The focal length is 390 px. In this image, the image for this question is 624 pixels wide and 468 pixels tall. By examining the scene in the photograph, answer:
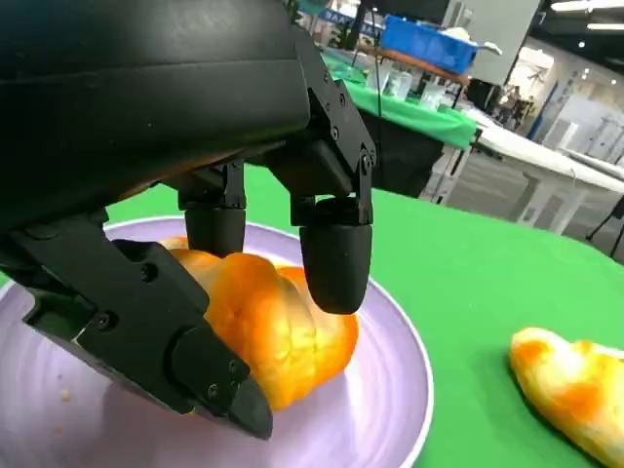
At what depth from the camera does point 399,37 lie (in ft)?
3.067

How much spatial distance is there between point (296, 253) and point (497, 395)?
15.5 cm

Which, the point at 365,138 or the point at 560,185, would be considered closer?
the point at 365,138

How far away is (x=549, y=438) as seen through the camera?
0.207 meters

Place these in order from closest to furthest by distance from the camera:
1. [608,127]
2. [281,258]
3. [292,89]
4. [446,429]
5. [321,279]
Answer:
[292,89], [321,279], [446,429], [281,258], [608,127]

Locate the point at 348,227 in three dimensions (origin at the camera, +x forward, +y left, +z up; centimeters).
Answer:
(13.2, -1.1, 0.3)

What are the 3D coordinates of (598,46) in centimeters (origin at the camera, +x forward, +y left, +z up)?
(453.5, -335.5, 227.1)

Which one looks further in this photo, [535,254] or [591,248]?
[591,248]

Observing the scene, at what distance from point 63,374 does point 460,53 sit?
1.040 metres

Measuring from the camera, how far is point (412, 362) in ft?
0.645

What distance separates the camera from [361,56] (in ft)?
3.993

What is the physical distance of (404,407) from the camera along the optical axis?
0.177m

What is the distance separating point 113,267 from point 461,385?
21.1 cm

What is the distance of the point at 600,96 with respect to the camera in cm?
475.0

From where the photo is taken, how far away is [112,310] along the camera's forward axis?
0.249 feet

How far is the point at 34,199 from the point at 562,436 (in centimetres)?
26.4

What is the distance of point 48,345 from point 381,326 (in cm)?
16.6

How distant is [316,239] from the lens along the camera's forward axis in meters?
0.136

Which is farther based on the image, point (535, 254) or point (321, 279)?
point (535, 254)

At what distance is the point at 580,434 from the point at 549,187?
110.5 cm

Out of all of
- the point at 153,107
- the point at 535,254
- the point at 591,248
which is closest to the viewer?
the point at 153,107

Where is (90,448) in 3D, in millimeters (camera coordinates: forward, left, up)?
(135, 81, -76)

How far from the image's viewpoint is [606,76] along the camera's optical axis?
4.682 m
